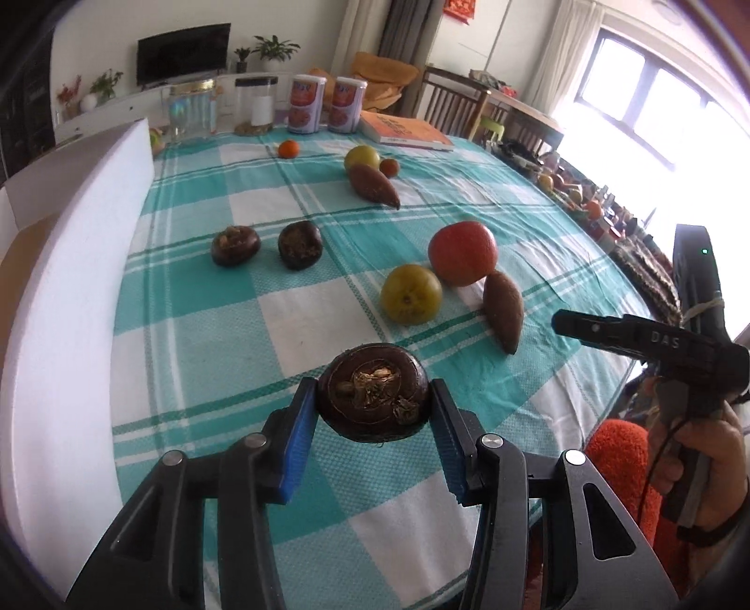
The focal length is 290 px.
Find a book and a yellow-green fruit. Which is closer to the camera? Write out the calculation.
Book: pixel (405, 133), depth ≈ 53.7 cm
Yellow-green fruit: pixel (410, 293), depth ≈ 21.6 cm
Compare the depths: 21.6 < 53.7
Answer: yellow-green fruit
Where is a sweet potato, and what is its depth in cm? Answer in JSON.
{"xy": [503, 310], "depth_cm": 24.4}
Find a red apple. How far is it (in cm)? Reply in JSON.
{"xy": [462, 253], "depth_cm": 24.6}
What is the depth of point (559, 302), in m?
0.318
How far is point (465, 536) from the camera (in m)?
0.139
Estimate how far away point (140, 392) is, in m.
0.149
